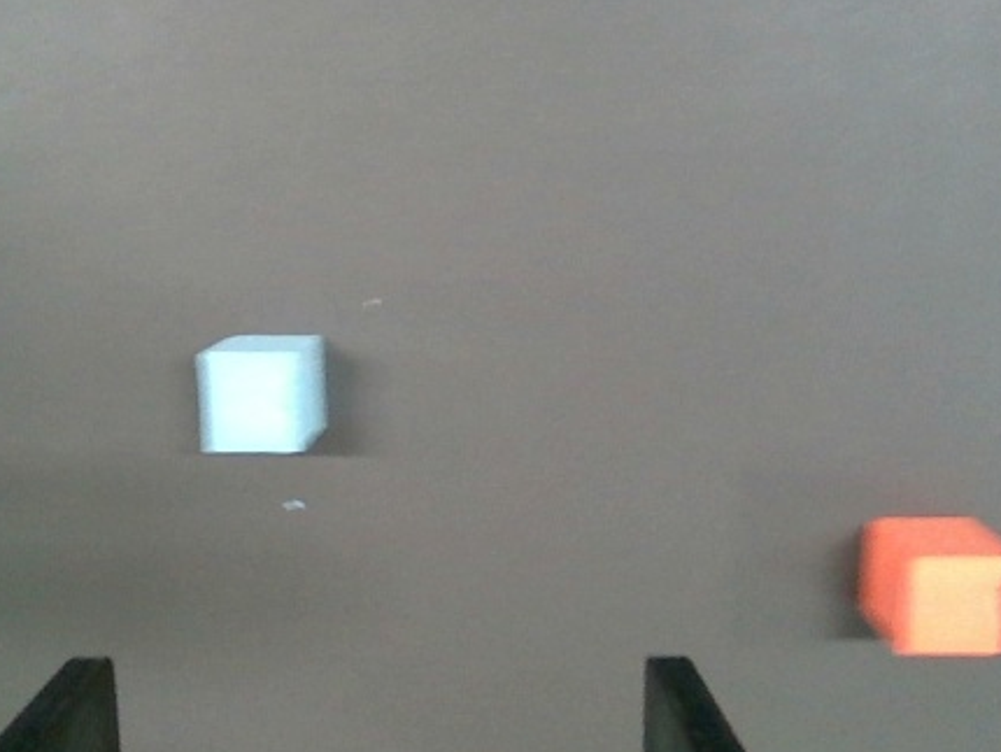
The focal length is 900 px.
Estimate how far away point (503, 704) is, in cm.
63.4
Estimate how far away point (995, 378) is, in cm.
56.0
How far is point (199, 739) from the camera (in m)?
0.660
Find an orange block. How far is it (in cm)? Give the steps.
Location: (936, 576)
Endpoints: (941, 518), (941, 653)
Apparent span = 653 - 518 = 135 px
Physical span ≈ 8.2 cm
Depth = focal length × physical span / apparent span = 900 × 8.2 / 135 = 54.7 cm
